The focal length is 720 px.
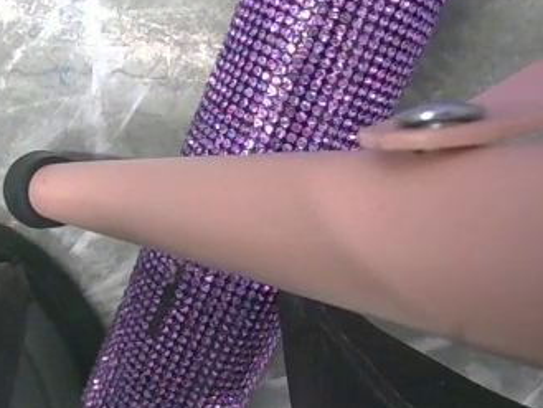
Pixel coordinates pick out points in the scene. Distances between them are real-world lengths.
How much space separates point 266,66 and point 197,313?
0.175ft

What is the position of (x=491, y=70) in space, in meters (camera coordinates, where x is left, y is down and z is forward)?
(-0.050, -0.031, 0.173)

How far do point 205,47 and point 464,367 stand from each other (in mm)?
102

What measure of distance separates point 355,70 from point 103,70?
7.4cm

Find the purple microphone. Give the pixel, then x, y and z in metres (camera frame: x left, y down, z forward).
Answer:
(354, 10), at (-0.015, -0.037, 0.139)

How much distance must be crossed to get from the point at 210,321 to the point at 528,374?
8.2 centimetres

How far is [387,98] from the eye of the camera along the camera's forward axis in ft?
0.484

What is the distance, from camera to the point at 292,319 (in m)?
0.126

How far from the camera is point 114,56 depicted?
183 millimetres

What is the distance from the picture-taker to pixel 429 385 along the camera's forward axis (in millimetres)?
86

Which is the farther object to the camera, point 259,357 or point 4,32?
point 4,32

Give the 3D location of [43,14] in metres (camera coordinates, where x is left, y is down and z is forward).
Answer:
(0.061, -0.051, 0.183)

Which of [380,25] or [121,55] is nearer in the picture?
[380,25]

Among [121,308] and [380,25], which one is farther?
[121,308]

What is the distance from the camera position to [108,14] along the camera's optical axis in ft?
0.595

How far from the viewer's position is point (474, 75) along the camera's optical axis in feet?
0.570

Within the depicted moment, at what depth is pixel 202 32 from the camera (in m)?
0.179

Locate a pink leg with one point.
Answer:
(519, 241)

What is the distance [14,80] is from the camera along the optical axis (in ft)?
0.614
